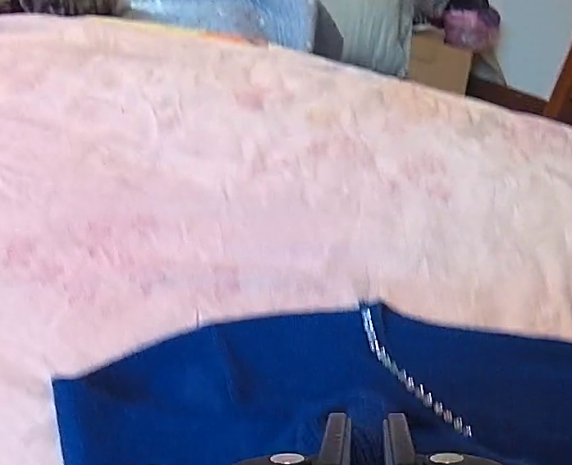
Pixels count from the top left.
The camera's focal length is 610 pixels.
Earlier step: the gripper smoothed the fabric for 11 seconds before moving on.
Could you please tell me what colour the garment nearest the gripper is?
The garment is dark blue.
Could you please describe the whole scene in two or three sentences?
A dark blue garment with a line of shiny decoration lies on a pale pink, softly patterned bed cover, with the gripper's two fingers over it at the bottom of the view. Behind the bed there are assorted items, including a cardboard-coloured box and some bags or fabric.
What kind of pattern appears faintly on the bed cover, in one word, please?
Floral
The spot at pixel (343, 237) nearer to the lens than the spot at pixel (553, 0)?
Yep.
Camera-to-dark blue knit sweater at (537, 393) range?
The estimated depth of the dark blue knit sweater at (537, 393) from the camera is 32.1 cm.
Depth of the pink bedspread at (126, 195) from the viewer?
Seen from the camera, the pink bedspread at (126, 195) lies at a depth of 41.0 cm.
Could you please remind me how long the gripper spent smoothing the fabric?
11 seconds
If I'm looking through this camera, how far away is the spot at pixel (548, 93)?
Seen from the camera, the spot at pixel (548, 93) lies at a depth of 235.8 cm.
